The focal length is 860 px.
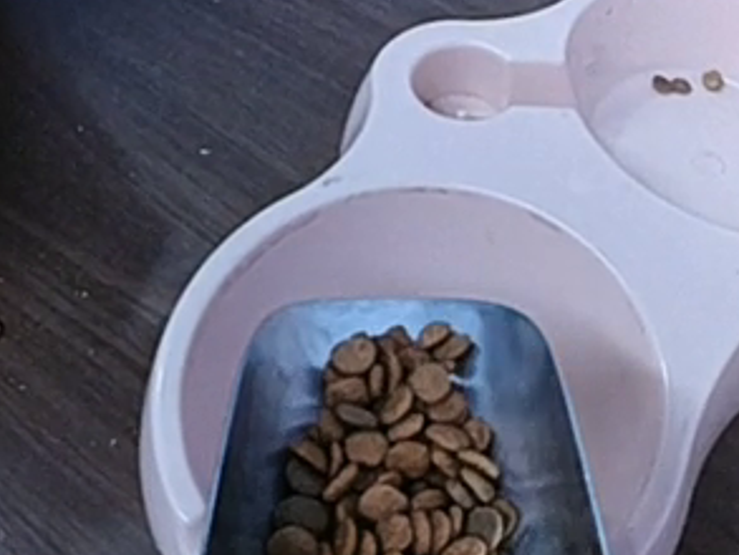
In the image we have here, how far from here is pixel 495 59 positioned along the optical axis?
0.884ft

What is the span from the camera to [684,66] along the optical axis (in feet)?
1.039

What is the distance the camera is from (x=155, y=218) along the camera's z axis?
0.987 feet

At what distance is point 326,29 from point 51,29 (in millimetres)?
126

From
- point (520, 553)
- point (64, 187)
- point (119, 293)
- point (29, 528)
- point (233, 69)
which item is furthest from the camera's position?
point (233, 69)

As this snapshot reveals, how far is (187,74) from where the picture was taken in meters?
0.339

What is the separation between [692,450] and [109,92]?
0.260m

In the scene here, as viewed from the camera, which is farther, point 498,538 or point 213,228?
point 213,228

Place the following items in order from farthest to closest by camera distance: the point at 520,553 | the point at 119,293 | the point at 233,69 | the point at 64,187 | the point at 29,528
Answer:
the point at 233,69 > the point at 64,187 > the point at 119,293 > the point at 29,528 > the point at 520,553

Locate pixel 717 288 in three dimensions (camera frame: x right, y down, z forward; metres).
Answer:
(0.094, 0.002, 0.220)

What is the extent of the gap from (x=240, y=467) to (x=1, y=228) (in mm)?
209

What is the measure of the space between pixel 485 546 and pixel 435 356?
0.144 feet

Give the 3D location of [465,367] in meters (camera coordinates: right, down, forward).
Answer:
(0.019, 0.018, 0.169)

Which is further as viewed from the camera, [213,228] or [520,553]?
[213,228]

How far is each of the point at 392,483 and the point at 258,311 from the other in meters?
0.095

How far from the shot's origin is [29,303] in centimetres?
28.4

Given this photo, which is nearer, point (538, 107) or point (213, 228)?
point (538, 107)

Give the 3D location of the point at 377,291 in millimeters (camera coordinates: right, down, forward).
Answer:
(2, 4, 255)

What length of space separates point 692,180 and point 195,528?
0.208m

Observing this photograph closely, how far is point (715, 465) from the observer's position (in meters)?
0.246

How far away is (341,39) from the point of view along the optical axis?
0.346 m

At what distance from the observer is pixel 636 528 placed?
0.613 feet

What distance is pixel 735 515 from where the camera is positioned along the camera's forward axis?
0.237m
